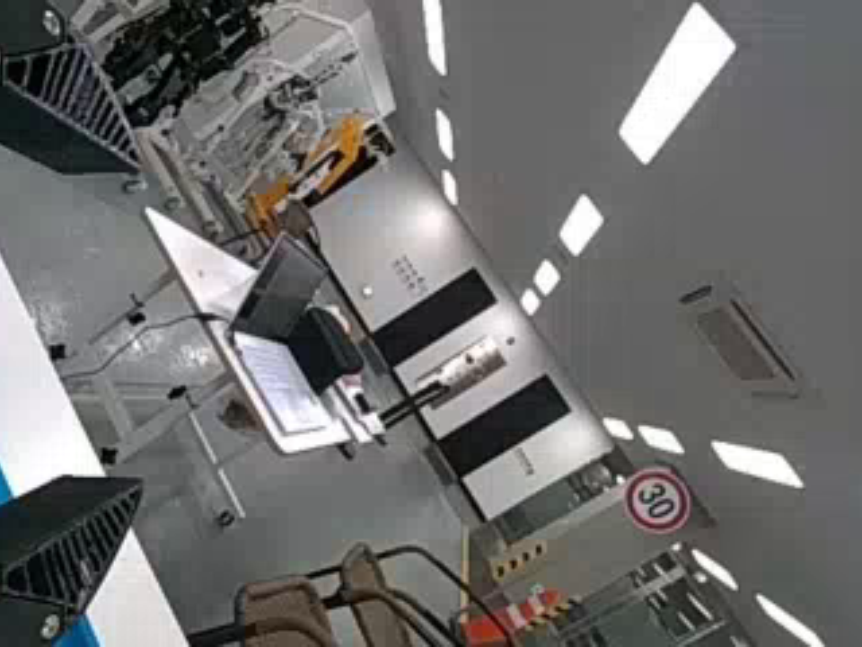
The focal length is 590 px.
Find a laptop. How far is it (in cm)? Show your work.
Pixel: (292, 273)
Endpoints: (276, 241), (283, 430)
Apparent span = √((283 - 276)² + (430 - 241)²) = 189 px
Actual span ≈ 38.8 cm
Distance = focal length · actual span / apparent span = 590 · 38.8 / 189 = 121.1 cm
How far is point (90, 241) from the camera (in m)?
2.676
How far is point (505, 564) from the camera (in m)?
7.535
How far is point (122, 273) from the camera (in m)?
2.778
